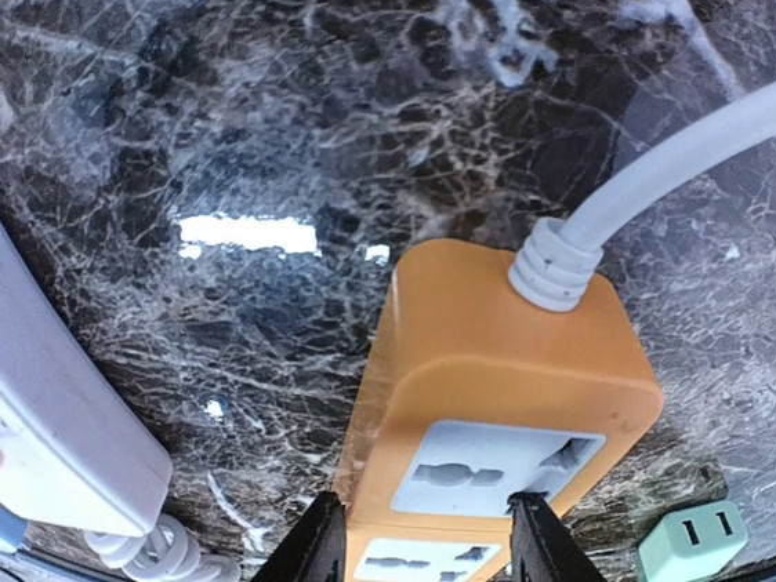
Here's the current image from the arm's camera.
For a straight-on approach to the plug @ <688, 548>, shift the end effector 11 centimeters to the right and 8 centimeters down.
The forward offset of the plug @ <688, 548> from the gripper's fingertips along the approach axis is 3 centimeters.
